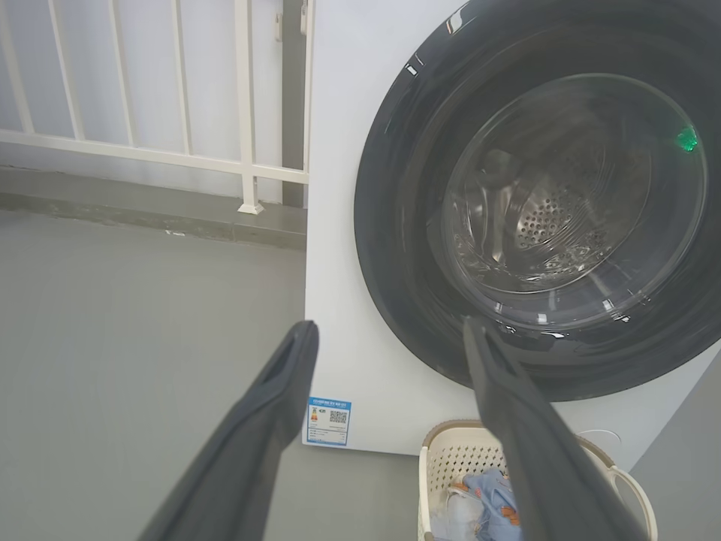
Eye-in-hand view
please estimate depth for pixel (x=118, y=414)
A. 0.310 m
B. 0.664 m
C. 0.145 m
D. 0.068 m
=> B
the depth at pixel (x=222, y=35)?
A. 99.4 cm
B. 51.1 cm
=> A
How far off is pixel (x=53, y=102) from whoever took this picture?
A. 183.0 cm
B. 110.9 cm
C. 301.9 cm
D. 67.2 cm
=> B
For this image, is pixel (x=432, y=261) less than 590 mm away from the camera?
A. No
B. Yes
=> B
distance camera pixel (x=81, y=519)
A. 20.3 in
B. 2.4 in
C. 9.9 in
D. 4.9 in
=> A
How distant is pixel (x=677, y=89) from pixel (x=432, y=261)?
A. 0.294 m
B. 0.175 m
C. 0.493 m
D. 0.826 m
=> A
